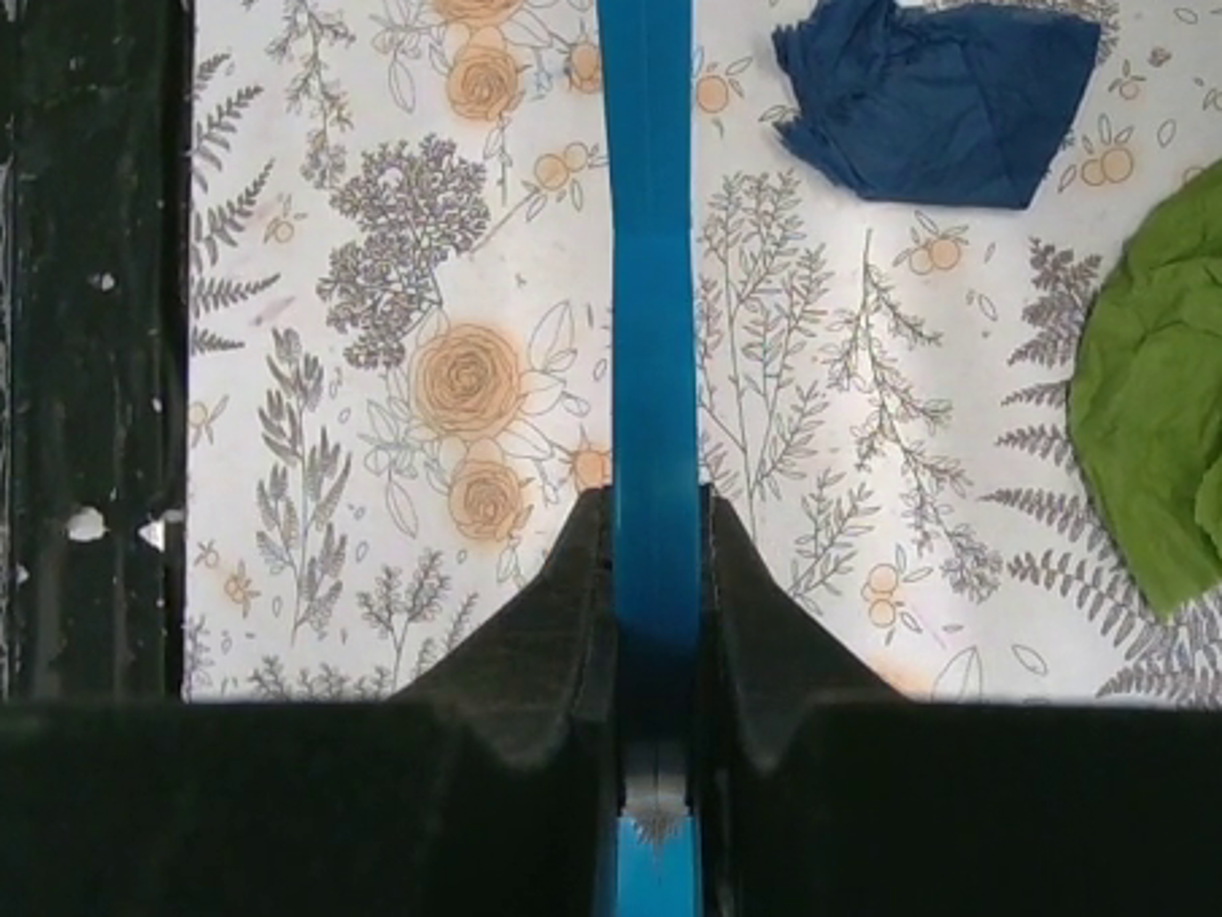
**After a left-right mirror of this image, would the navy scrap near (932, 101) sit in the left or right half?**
Left.

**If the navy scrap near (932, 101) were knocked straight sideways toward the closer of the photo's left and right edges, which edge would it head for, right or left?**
Right.

